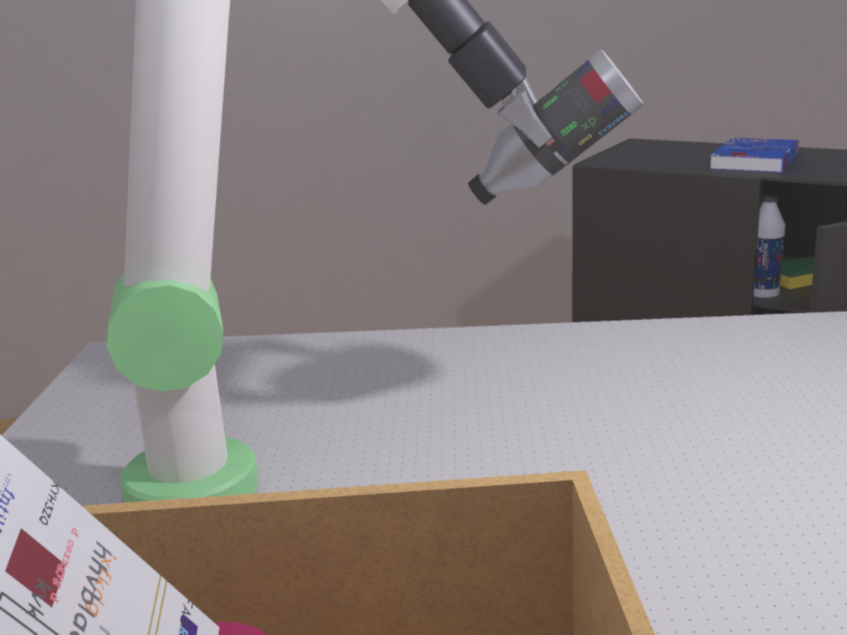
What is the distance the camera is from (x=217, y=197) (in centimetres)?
307.3

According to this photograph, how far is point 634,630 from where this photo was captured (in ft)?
1.635

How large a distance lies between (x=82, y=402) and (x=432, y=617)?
70.5 centimetres

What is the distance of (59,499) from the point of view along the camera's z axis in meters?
0.489

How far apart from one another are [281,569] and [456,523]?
125mm

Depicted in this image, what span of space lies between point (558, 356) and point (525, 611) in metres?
0.625

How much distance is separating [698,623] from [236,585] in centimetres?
36.5

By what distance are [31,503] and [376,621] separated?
0.290 m

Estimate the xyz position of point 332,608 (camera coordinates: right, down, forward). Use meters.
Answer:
(-0.064, 0.205, 0.671)

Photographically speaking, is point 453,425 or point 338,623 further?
point 453,425

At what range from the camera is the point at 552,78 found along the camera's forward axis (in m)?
3.180

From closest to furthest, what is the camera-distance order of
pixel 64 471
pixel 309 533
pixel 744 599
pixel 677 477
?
pixel 309 533 < pixel 744 599 < pixel 677 477 < pixel 64 471

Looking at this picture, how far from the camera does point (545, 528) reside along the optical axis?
2.155ft

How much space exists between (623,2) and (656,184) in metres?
1.586

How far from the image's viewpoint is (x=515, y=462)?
1013 mm

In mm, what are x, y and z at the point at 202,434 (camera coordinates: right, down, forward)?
(-217, 115, 933)

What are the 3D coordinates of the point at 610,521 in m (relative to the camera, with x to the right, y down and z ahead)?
(0.177, 0.192, 0.899)

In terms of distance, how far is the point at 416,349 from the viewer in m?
1.325

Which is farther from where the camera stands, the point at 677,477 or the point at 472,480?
the point at 677,477

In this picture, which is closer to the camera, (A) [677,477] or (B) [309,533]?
(B) [309,533]

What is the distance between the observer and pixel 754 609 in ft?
2.523

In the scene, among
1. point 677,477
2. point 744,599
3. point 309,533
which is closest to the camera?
point 309,533

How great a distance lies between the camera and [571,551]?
2.180 feet
